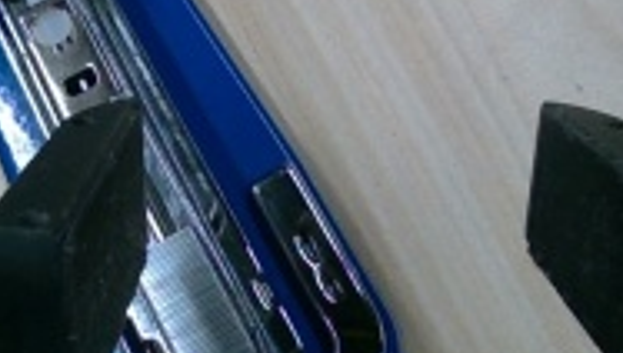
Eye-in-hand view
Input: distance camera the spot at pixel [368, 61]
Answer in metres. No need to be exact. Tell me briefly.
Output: About 0.16 meters.
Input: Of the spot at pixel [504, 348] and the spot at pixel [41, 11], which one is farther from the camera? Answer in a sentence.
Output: The spot at pixel [504, 348] is the farther one.
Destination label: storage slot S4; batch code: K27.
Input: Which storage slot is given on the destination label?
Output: Slot S4.
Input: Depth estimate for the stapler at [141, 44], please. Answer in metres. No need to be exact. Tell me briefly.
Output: Roughly 0.14 meters.
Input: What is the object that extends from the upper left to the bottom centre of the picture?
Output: It appears to be a blue stapler with metal parts.
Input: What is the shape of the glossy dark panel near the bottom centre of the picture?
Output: It is a long, narrow strip with a rounded lower corner.
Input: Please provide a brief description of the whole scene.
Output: A close-up view shows a blue and metallic object, resembling a stapler, resting on a pale surface with a wood-like grain. Two dark gripper fingers enter the view from the left and right edges.
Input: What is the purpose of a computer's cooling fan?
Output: It moves air through the computer to carry heat away from its components.
